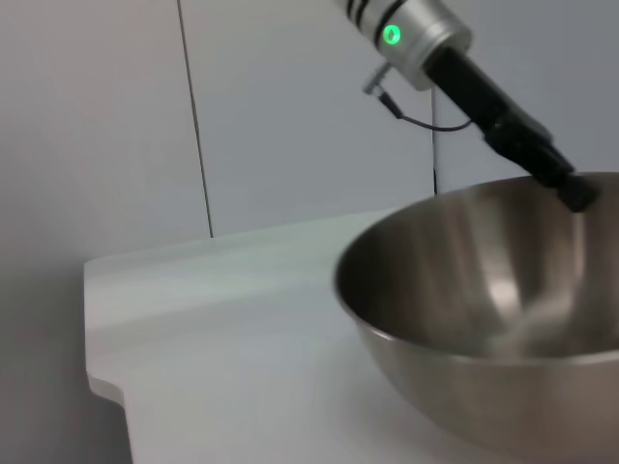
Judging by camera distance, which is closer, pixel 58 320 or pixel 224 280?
pixel 224 280

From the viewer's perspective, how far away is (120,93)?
2.646ft

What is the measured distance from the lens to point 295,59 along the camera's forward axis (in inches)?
35.09

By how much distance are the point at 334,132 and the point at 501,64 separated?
10.54 inches

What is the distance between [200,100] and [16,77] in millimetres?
235

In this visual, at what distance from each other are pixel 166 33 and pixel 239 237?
12.02 inches

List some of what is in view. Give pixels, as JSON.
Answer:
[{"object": "bowl", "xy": [484, 309]}]

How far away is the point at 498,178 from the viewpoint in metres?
0.885

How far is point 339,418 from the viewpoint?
374 mm

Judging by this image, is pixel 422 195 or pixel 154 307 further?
pixel 422 195

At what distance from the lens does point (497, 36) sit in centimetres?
82.6

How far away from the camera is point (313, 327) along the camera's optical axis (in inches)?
20.60

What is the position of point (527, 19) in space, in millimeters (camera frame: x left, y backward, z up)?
(-275, -768, 278)

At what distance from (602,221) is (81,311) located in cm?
69.4

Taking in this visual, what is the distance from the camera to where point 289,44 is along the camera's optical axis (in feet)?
2.897

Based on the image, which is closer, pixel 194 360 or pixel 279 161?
pixel 194 360

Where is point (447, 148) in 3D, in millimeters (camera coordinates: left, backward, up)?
(-221, -988, 143)

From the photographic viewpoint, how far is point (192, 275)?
709 mm
